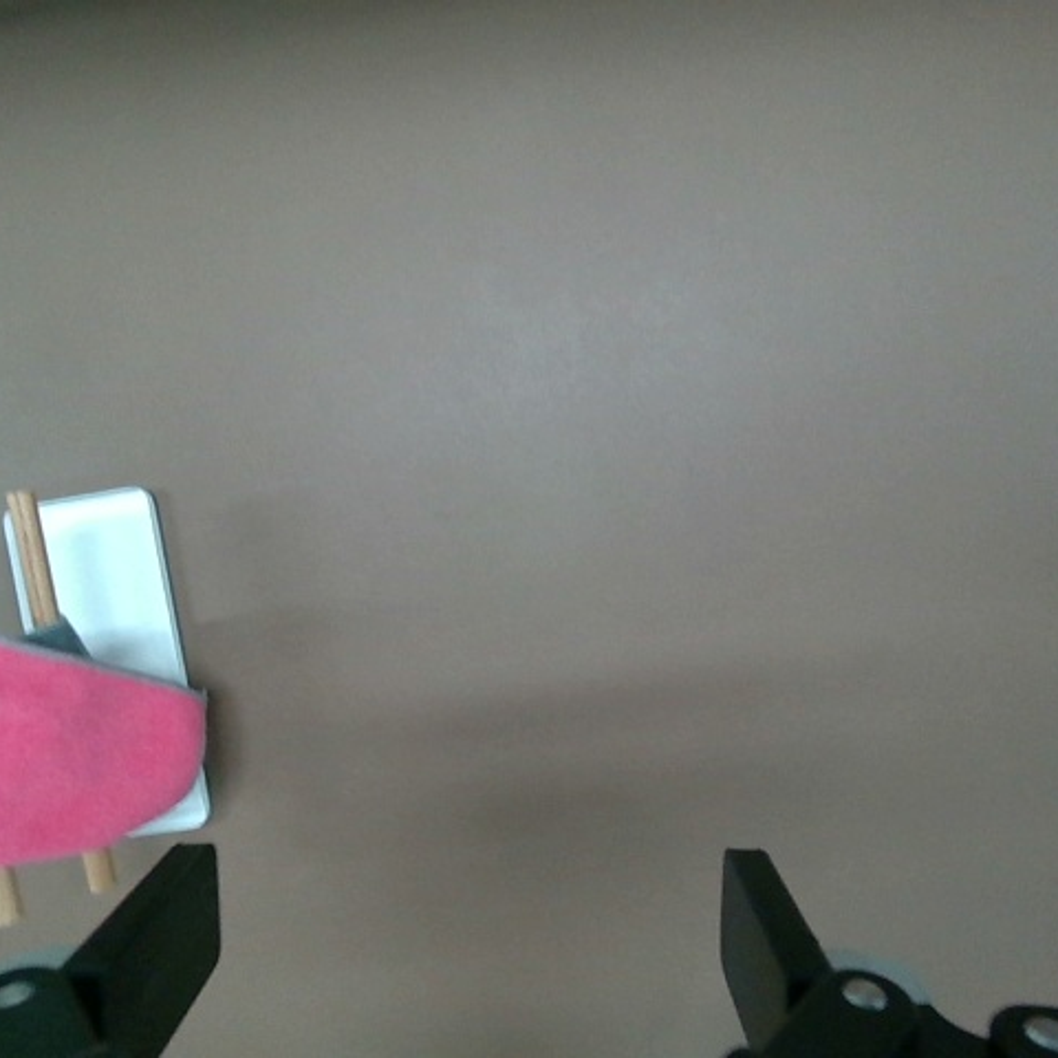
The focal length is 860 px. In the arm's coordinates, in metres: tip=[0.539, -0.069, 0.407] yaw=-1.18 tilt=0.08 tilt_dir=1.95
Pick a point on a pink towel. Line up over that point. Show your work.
Pink towel: at (54, 750)
Where the gripper would land: (561, 579)
Error right in the image ≈ -0.286 m
Error up in the image ≈ -0.083 m
Image right, in the arm's axes = (cos(yaw), sin(yaw)) = (cos(-1.18), sin(-1.18)) = (0.381, -0.925)
Image up, in the arm's axes = (-sin(yaw), cos(yaw)) = (0.925, 0.381)
Move = error right × image right + error up × image up = -0.286 × (0.381, -0.925) + (-0.083) × (0.925, 0.381) = (-0.186, 0.233) m
New position = tip + move = (0.539, -0.069) + (-0.186, 0.233) = (0.353, 0.164) m
Distance to move = √((-0.186)² + 0.233²) = 0.298 m
Lined up before moving (within 0.02 m)? 0.298 ≥ 0.02, so no
